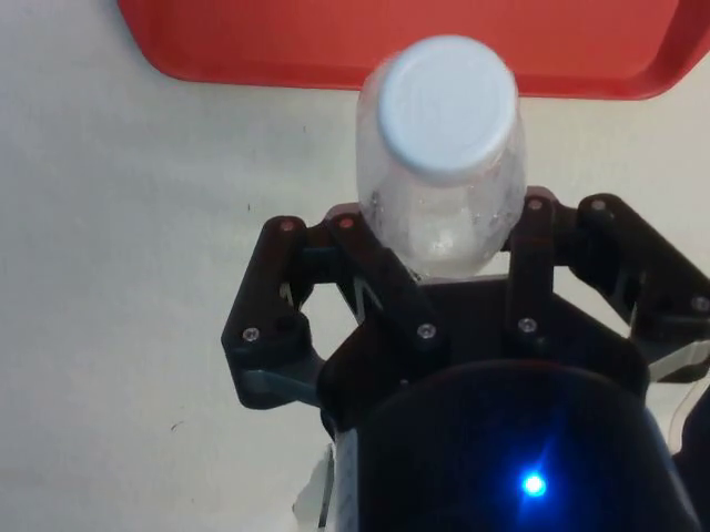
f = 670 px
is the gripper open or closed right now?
it's partly closed, with its fingers around an object.
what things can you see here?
a clear bottle with a white cap, a red tray, a black gripper
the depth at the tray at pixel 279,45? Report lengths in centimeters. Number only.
40.7
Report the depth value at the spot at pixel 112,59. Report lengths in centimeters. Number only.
39.6
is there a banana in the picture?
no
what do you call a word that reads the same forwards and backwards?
it's called a palindrome.
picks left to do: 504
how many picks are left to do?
there are 504 picks left to do.
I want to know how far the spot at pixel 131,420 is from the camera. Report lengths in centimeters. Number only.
60.2
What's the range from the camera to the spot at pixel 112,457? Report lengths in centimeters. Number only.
63.0
